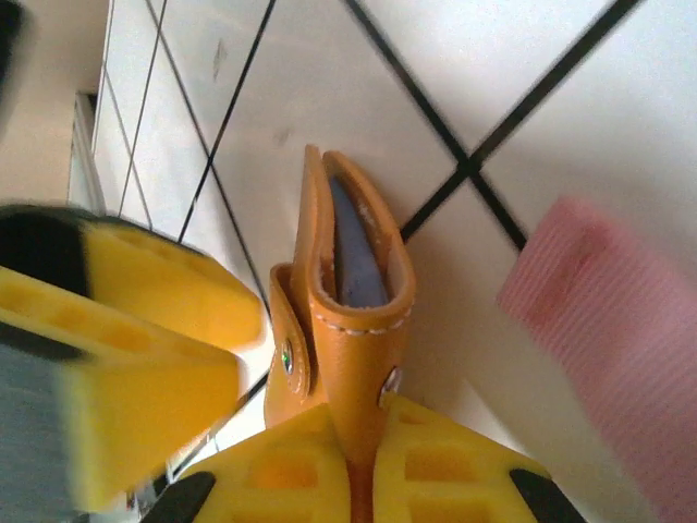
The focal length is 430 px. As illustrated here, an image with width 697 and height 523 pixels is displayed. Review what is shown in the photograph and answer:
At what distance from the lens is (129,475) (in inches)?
3.54

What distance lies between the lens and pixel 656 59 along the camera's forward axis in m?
0.066

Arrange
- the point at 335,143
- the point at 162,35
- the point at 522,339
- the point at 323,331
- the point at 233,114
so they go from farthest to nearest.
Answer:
the point at 162,35, the point at 233,114, the point at 335,143, the point at 522,339, the point at 323,331

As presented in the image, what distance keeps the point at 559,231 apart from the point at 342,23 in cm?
8.5

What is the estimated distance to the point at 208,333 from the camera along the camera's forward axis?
5.77 inches

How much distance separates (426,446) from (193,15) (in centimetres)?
21.4

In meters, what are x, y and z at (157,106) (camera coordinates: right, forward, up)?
(-0.112, 0.250, 0.094)

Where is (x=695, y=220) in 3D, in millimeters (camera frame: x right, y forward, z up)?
(52, 64, 7)

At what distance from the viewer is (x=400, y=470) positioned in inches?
2.52

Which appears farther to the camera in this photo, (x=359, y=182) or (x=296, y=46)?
(x=296, y=46)

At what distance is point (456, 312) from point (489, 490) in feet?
0.152

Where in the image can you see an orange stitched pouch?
[349,283]

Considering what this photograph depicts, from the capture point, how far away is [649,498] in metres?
0.069

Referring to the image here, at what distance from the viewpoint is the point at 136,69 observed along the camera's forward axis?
0.903 ft

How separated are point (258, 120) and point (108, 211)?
0.279 metres

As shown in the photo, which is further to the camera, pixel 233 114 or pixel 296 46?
pixel 233 114

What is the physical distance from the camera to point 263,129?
0.160 meters

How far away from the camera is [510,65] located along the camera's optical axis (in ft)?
0.276
